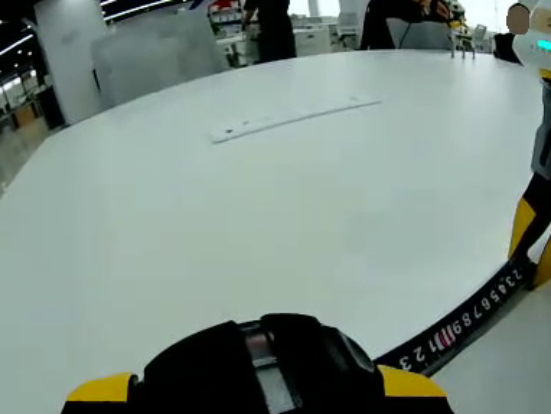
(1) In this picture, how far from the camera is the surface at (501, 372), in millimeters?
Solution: ~121 millimeters
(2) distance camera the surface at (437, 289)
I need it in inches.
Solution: ~7 inches
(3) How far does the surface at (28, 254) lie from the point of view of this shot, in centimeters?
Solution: ~27 centimeters
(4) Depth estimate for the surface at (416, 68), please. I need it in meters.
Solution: ~0.78 meters
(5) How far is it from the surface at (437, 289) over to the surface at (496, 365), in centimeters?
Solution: ~7 centimeters
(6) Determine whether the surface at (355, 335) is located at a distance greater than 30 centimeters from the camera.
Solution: nope
